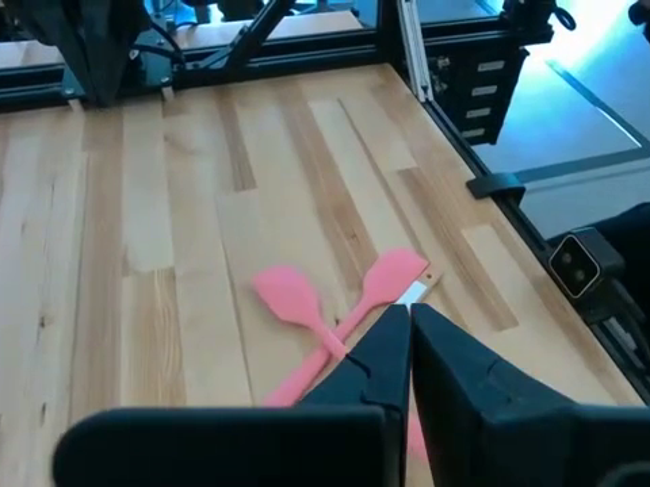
Looking at the spot at pixel (578, 183) and the spot at pixel (643, 112), the camera sits closer to the spot at pixel (578, 183).
The spot at pixel (564, 92) lies at roughly 2.15 metres from the camera.
Of the two, the spot at pixel (511, 238) and the spot at pixel (386, 323), the one nearest the camera is the spot at pixel (386, 323).
The spot at pixel (535, 144) lies at roughly 1.88 metres from the camera.
Measured point to point, the spot at pixel (535, 144) and the spot at pixel (511, 238) are 1.71 metres apart.
Between the spot at pixel (643, 112) and the spot at pixel (543, 179), the distance is 0.82 metres.
The segment joining the spot at pixel (386, 323) and the spot at pixel (564, 92) has a length of 2.53 metres.
